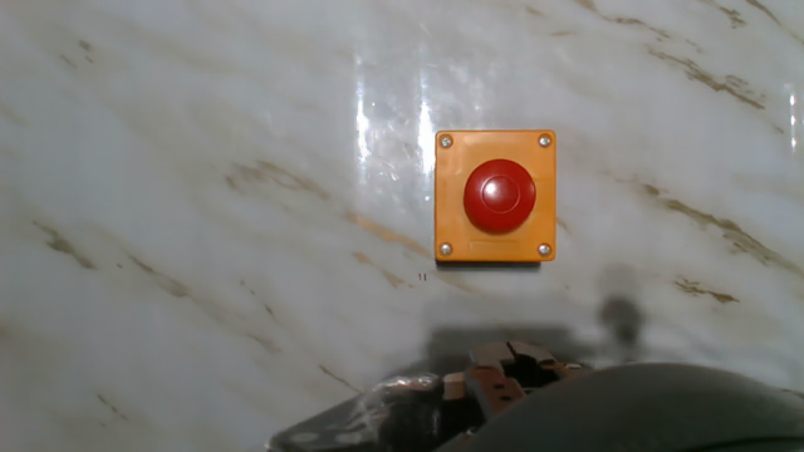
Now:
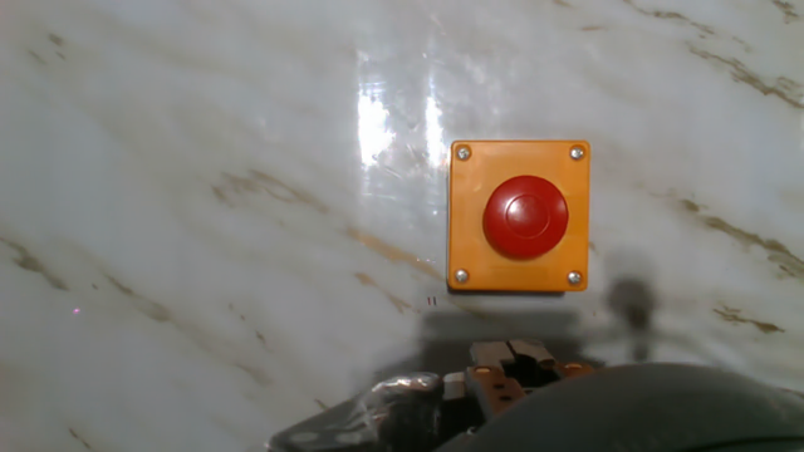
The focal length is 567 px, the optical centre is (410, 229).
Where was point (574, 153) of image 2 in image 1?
[542, 141]
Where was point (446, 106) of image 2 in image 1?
[434, 103]
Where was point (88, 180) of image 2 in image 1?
[113, 170]
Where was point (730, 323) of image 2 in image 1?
[690, 294]
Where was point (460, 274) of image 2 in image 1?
[444, 247]
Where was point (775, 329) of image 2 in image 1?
[731, 299]
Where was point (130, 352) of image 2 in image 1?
[150, 325]
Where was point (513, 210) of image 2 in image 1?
[488, 189]
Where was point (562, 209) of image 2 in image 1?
[531, 189]
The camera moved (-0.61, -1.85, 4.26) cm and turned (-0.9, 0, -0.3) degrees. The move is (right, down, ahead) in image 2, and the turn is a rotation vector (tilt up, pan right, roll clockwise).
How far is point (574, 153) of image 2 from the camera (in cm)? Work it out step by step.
Match in image 1: (542, 141)
Lens distortion: small
Corrected for the turn = (542, 141) rotated by (0.9, 0, 0.3) degrees = (543, 133)
Parallax in x = 543 − 574 = -31 px
Pixels from centre = 543 − 410 = 133 px
Depth = (focal length × move right − pixels from centre × move ahead) / parallax = (567 × (-0.61) − 133 × 4.26) / (-31) = (-345.87 − 566.58) / (-31) = -912.45 / (-31) = 29.4 cm
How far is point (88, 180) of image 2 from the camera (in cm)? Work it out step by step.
Match in image 1: (113, 170)
Lens distortion: small
Corrected for the turn = (113, 170) rotated by (0.9, 0, 0.3) degrees = (113, 159)
Parallax in x = 113 − 88 = 25 px
Pixels from centre = 113 − 410 = -297 px
Depth = (focal length × move right − pixels from centre × move ahead) / parallax = (567 × (-0.61) − (-297) × 4.26) / 25 = (-345.87 − (-1265.22)) / 25 = 919.35 / 25 = 36.8 cm
